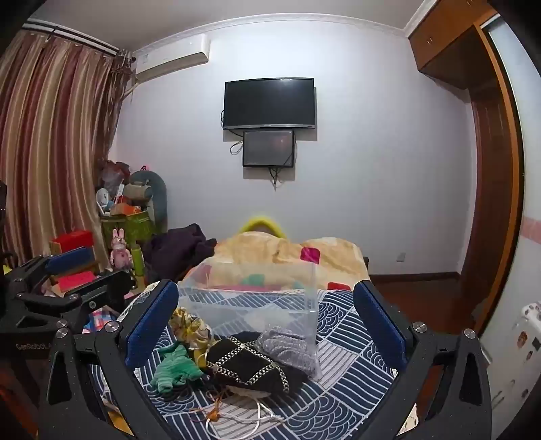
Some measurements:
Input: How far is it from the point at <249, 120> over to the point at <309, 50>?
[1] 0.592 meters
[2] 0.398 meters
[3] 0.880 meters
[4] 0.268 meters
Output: 3
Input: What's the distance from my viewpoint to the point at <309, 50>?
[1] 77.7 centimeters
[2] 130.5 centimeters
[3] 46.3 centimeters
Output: 2
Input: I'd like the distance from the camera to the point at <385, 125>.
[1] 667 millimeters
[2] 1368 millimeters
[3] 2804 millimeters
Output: 2
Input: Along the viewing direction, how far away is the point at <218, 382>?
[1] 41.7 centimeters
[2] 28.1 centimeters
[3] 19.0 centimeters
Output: 3
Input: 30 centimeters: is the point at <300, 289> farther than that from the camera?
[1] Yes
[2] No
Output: 1
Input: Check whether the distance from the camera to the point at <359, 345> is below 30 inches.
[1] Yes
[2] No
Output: 1
